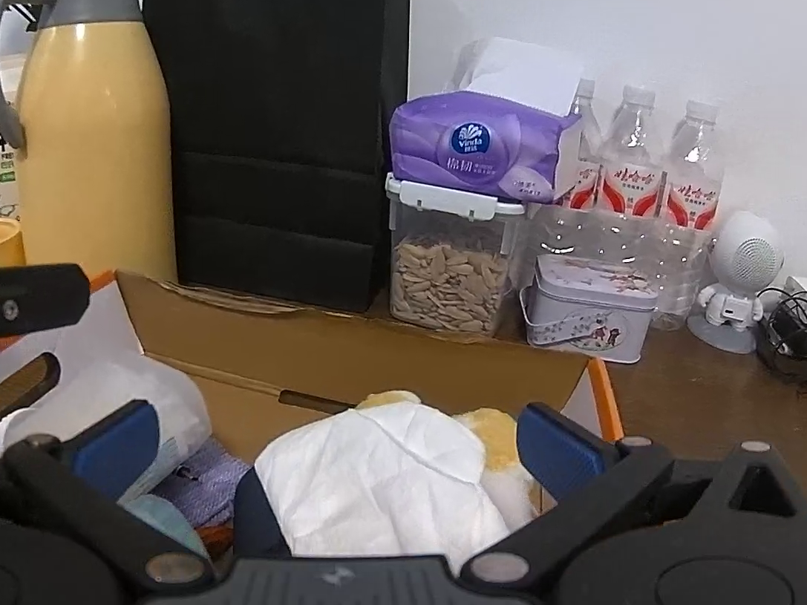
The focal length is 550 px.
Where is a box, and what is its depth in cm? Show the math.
Pixel: (456, 243)
Opposite edges: (393, 248), (527, 276)
Size in the image = sqrt((527 - 393)**2 + (276 - 248)**2) = 137 px
Real size ~ 11.9 cm
Distance from the camera = focal length * real size / size in the image = 550 * 11.9 / 137 = 47.8 cm
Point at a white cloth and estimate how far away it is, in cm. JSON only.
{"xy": [381, 481], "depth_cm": 19.2}
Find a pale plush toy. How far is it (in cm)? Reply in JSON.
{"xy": [509, 485], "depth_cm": 22.1}
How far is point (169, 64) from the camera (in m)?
0.487
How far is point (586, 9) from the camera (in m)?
0.448
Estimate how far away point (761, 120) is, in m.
0.423
